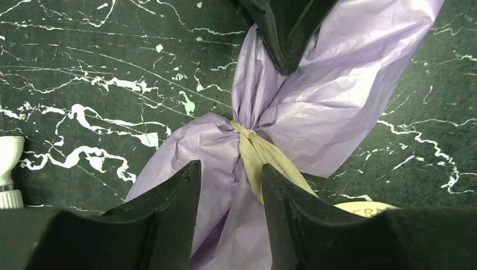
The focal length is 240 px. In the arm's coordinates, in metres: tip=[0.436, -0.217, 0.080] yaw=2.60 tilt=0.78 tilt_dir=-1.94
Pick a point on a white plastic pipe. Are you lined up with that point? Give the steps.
White plastic pipe: pixel (12, 143)
Going straight down, the gripper lands at: (233, 162)
Gap right in the image ≈ -0.221 m
Gap up in the image ≈ 0.003 m
Image right, in the arm's axes = (cos(yaw), sin(yaw)) = (cos(2.60), sin(2.60)) = (-0.857, 0.516)
Image up, in the arm's axes = (-sin(yaw), cos(yaw)) = (-0.516, -0.857)
Move = gap right × image right + gap up × image up = -0.221 × (-0.857, 0.516) + 0.003 × (-0.516, -0.857) = (0.188, -0.117) m
Target = tip + move = (0.436, -0.217) + (0.188, -0.117) = (0.624, -0.334) m
Length of the move = √(0.188² + (-0.117)²) = 0.221 m
Lined up (within 0.02 m)? 0.221 ≥ 0.02, so no
